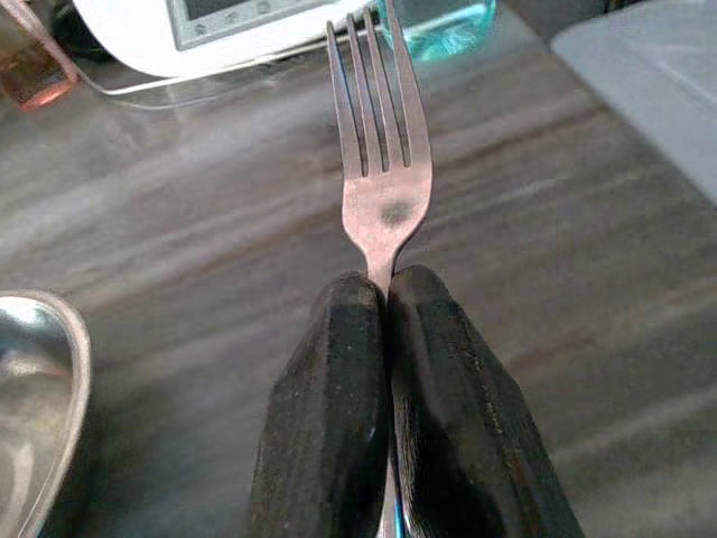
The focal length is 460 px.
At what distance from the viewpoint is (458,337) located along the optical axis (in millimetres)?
69

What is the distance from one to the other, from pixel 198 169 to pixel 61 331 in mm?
128

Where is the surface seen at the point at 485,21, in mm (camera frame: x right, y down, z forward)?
(71, -132, 249)

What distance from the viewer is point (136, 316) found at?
0.193 m

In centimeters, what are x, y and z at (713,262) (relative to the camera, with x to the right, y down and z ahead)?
(10.8, 0.0, 13.7)

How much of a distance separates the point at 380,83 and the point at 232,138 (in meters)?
0.177

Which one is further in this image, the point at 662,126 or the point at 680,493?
the point at 662,126

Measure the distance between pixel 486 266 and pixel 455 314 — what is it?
0.089 metres

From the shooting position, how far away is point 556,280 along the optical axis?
0.149 m

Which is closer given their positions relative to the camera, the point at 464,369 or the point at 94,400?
the point at 464,369

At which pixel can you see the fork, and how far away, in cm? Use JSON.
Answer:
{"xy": [387, 213], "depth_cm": 11.0}

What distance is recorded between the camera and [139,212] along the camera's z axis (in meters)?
0.252

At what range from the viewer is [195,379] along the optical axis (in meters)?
0.163

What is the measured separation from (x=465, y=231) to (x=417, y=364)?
11.3cm

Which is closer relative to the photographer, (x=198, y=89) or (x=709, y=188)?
(x=709, y=188)

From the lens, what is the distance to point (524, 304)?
0.147 metres

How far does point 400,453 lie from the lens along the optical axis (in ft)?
0.242

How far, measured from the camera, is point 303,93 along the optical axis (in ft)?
0.941
